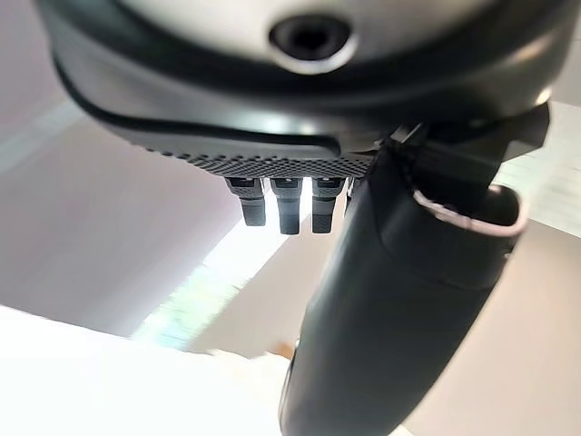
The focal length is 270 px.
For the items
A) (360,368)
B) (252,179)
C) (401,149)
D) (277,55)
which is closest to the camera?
(277,55)

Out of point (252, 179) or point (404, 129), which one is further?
point (252, 179)

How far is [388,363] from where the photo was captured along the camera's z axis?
9.3 cm

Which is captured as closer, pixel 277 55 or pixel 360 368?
pixel 277 55

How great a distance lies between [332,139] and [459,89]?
26 mm

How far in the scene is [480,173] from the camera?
60mm

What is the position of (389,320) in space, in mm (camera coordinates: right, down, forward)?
(24, 26, 78)

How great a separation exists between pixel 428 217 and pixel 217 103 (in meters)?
0.052

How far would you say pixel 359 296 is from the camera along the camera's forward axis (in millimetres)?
76

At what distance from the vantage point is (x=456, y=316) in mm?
69

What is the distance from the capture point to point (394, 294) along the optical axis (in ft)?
0.237

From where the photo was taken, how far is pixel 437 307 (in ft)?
0.231

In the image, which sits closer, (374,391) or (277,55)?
(277,55)

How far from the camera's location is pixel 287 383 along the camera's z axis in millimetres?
145

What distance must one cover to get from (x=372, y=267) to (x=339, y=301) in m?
0.016

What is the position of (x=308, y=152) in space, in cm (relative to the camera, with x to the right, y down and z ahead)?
(0.1, -1.9, 6.9)

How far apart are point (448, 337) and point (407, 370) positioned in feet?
0.081

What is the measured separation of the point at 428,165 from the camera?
69 mm

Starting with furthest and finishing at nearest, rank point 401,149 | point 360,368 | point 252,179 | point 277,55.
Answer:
point 252,179 > point 360,368 > point 401,149 > point 277,55

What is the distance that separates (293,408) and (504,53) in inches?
6.04

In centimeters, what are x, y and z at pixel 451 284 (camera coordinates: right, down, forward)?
(3.6, 1.3, 6.6)

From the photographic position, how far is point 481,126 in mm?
60
